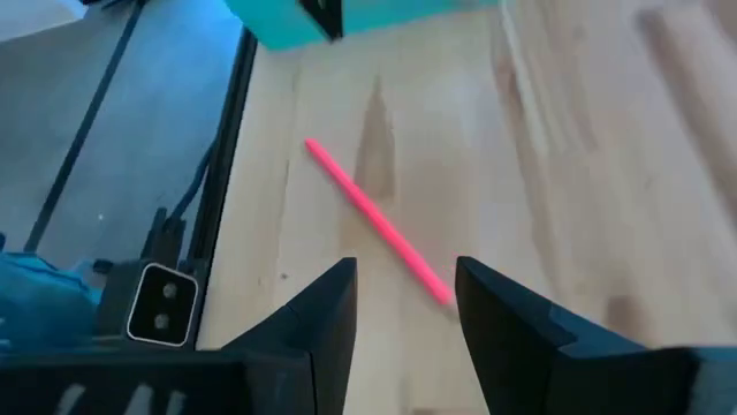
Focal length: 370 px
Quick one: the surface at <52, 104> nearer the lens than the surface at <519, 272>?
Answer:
No.
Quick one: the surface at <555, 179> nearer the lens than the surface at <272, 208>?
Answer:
Yes.
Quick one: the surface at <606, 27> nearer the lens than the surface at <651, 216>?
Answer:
No.
